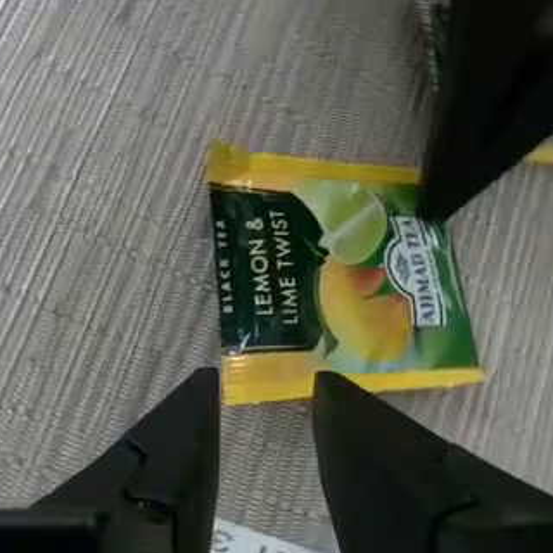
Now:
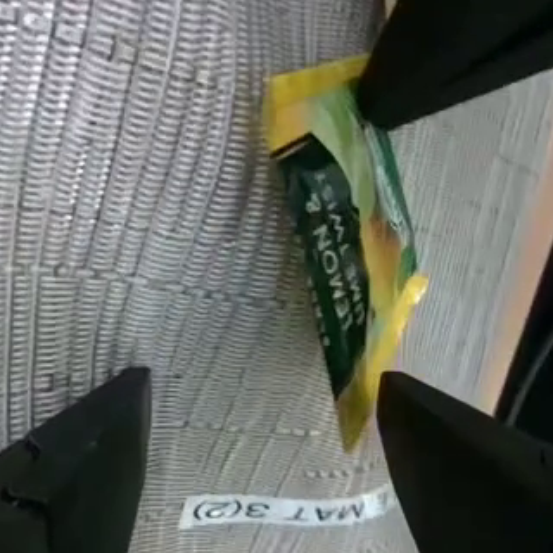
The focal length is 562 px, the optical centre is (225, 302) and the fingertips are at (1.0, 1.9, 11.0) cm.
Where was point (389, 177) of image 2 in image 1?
[435, 265]
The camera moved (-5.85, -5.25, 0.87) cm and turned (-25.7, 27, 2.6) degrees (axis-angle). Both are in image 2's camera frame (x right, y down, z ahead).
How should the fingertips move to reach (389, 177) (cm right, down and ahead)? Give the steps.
Match in image 1: (435, 265)
Lens distortion: small
Corrected for the turn = (435, 265) rotated by (25.7, -27, -2.6) degrees = (158, -13)
Parallax in x = 158 − 389 = -231 px
Pixels from centre = 158 − 225 = -67 px
Depth = (focal length × move right − pixels from centre × move ahead) / parallax = (562 × (-5.85) − (-67) × 0.87) / (-231) = (-3287.7 − (-58.29)) / (-231) = -3229.41 / (-231) = 14.0 cm
Right of the camera = (x − centre x) × depth / focal length = (389 − 225) × 14.0 / 562 = 4.1 cm
Down from the camera = (y − centre y) × depth / focal length = (177 − 302) × 14.0 / 562 = -3.1 cm
Offset = (right, down, depth) − fingertips = (4.1, -3.1, 14.0) − (1.0, 1.9, 11.0) = (3.1, -5.0, 3.0) cm
Between the fingers? no
